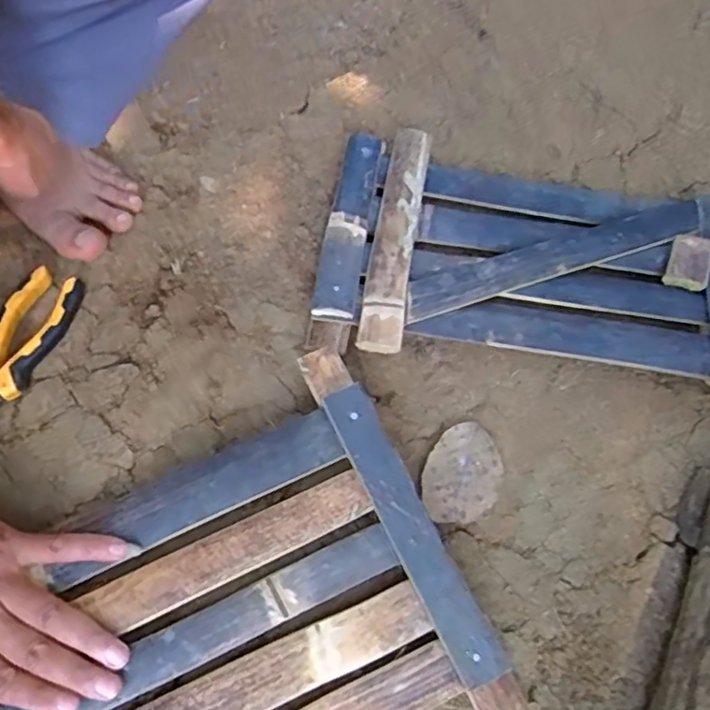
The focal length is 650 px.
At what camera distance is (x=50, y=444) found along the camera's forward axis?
474 mm

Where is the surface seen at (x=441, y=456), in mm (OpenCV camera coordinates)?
(66, 78, 492)

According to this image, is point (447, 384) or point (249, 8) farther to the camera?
point (249, 8)

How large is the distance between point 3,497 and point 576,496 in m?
0.42

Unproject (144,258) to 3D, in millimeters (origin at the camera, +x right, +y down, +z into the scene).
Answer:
(-177, -81, 552)

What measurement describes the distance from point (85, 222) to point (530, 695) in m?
0.50

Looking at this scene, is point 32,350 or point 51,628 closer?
point 51,628

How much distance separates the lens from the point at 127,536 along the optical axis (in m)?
0.43

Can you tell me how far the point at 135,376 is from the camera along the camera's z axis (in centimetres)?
50.1

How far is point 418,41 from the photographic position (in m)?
0.72

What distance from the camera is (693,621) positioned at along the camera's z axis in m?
0.41

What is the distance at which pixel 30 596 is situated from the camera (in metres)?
0.40

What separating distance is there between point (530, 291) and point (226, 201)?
0.972 feet

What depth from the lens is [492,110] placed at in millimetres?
679

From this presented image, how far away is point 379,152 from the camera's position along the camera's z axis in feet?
2.00

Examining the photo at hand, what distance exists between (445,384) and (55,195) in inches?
14.26

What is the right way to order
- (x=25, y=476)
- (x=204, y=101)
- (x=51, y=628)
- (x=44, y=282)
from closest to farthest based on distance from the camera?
1. (x=51, y=628)
2. (x=25, y=476)
3. (x=44, y=282)
4. (x=204, y=101)

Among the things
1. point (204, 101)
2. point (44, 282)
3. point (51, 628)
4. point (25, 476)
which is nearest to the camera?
point (51, 628)

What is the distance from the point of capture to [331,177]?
0.62m

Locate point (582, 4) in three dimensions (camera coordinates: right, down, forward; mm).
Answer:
(276, -426, 796)

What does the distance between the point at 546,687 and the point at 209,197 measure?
1.625ft

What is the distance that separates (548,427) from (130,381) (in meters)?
0.33

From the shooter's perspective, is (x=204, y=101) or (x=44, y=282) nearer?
(x=44, y=282)
